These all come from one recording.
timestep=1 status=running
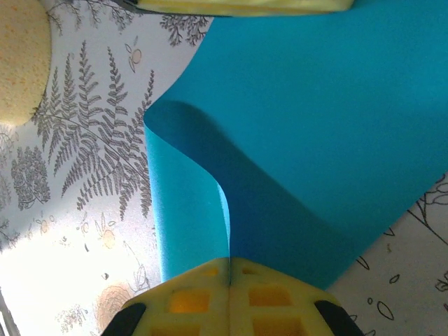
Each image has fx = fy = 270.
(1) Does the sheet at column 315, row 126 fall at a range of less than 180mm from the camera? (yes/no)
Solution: yes
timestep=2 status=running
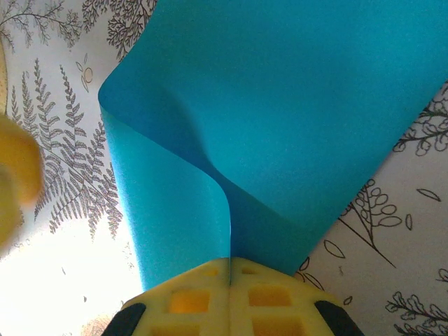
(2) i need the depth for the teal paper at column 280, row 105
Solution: 83mm
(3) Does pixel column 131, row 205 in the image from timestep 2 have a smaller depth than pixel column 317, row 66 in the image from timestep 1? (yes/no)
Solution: no
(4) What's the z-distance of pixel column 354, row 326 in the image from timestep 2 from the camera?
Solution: 54mm
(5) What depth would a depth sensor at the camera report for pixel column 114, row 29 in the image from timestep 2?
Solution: 122mm
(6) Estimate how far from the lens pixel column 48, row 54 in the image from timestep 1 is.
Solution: 194mm
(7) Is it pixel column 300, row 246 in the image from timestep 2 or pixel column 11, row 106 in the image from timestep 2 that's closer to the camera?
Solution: pixel column 300, row 246 in the image from timestep 2
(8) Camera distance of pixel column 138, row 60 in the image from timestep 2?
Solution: 113mm
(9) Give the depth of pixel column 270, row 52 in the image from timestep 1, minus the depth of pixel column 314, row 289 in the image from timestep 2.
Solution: 25mm
